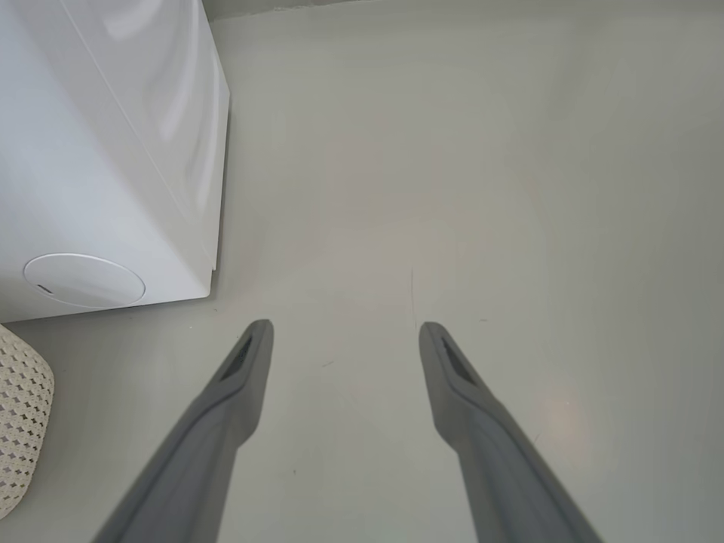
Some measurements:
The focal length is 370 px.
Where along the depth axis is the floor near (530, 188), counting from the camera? 20.1 in.
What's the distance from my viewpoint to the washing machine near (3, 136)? 8.0 in.
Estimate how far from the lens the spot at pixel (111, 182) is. 9.7 in.
